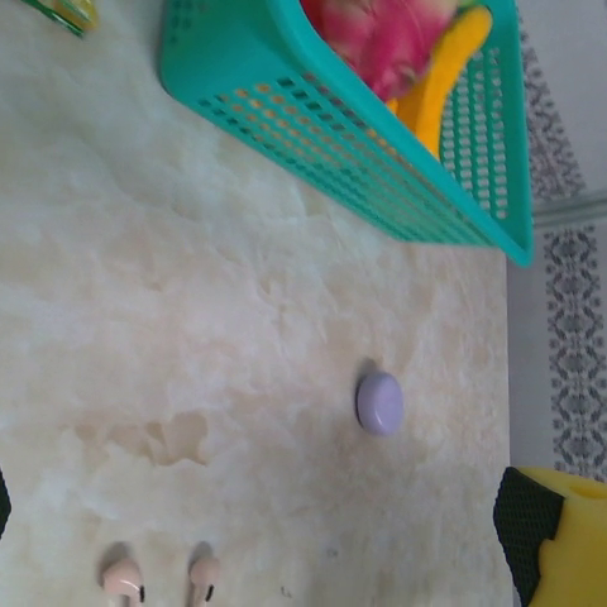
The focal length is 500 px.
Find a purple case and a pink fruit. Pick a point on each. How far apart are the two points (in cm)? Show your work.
Purple case: pixel (381, 402), depth ≈ 37.0 cm
Pink fruit: pixel (382, 30), depth ≈ 27.3 cm
Offset in the image plane ≈ 22.5 cm
Depth offset = 37.0 - 27.3 = 9.7 cm
Total distance = √(offset in the image plane² + depth offset²) = √(22.5² + 9.7²) = 24.5 cm
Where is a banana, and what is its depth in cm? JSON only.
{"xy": [439, 95], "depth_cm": 38.1}
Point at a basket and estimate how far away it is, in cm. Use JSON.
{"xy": [357, 141], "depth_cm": 25.5}
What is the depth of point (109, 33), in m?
0.24
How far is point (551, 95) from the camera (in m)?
0.57
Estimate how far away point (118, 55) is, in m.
0.24
